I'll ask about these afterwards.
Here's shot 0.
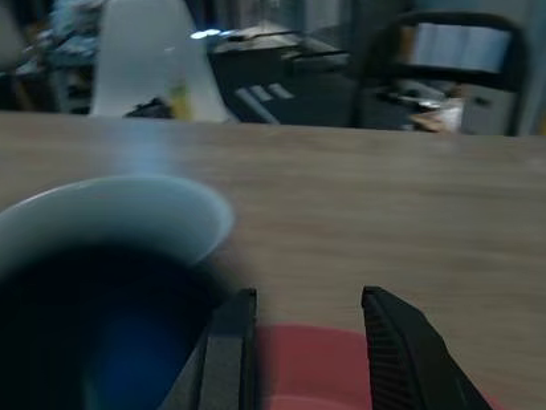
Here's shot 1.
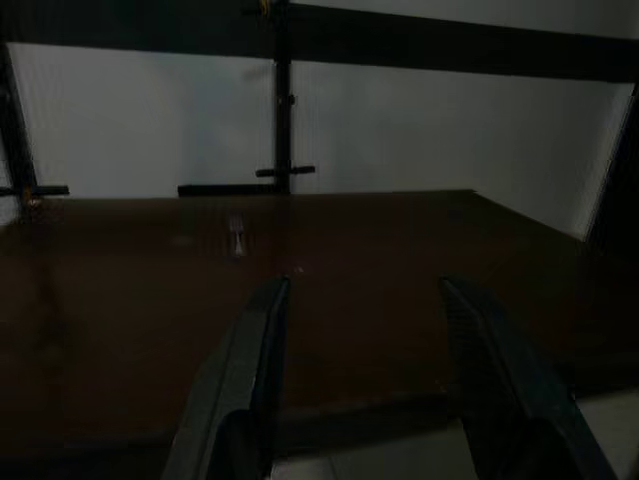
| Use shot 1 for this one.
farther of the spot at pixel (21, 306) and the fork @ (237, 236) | fork @ (237, 236) |
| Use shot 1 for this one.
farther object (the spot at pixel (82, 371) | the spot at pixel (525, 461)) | spot at pixel (82, 371) |
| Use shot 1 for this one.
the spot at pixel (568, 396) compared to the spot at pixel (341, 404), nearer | spot at pixel (568, 396) |
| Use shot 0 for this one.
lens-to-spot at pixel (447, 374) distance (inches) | 3 |
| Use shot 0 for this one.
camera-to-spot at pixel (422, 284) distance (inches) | 14 |
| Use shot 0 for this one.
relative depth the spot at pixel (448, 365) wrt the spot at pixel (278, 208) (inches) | -15 |
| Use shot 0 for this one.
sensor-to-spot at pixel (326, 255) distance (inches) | 15 |
